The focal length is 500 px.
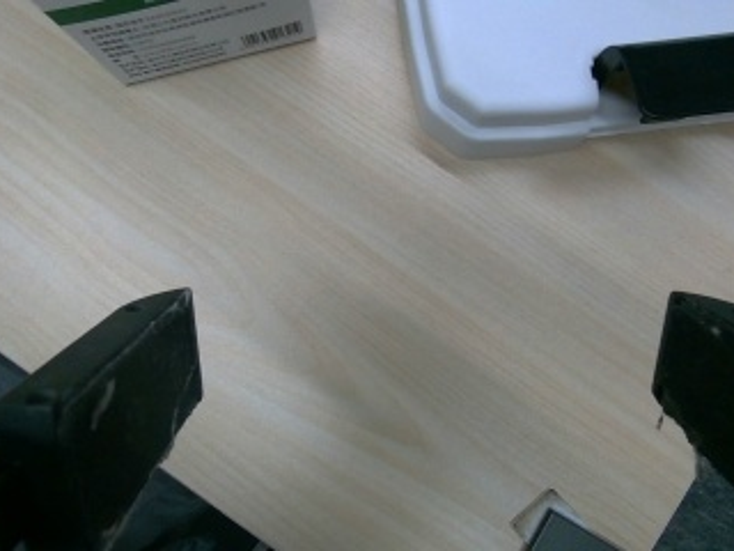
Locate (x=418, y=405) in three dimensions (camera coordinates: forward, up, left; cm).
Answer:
(18.0, -4.7, -1.9)

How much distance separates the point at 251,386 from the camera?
18.2 cm

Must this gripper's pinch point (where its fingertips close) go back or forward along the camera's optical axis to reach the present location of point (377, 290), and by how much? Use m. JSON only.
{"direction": "forward", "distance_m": 0.071}

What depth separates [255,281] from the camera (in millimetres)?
184

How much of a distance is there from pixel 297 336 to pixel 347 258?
0.111 ft

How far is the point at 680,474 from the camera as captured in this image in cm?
17.6

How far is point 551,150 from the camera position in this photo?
0.596 feet

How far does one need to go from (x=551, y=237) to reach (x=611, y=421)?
7.0cm

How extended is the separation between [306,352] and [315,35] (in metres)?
0.12

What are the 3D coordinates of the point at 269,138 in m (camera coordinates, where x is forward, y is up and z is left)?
(0.189, 0.051, 0.036)

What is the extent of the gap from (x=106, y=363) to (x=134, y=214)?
0.14 metres

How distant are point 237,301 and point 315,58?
3.81 inches

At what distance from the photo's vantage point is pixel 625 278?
0.18 m

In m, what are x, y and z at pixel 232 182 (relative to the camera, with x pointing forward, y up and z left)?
(0.187, 0.035, 0.050)

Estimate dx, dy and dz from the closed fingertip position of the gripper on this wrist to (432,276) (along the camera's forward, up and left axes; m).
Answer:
(0.071, 0.006, -0.012)

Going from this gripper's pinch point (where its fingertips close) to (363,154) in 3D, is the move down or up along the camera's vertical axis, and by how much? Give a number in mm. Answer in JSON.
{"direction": "up", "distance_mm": 52}

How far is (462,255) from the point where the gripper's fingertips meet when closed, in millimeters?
77

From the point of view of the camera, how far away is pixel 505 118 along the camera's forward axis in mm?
164

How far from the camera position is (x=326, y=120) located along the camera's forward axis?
0.19 m

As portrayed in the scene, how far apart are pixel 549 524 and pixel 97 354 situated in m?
0.17

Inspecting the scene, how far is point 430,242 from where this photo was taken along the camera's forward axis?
184 millimetres

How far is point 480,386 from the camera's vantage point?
180mm
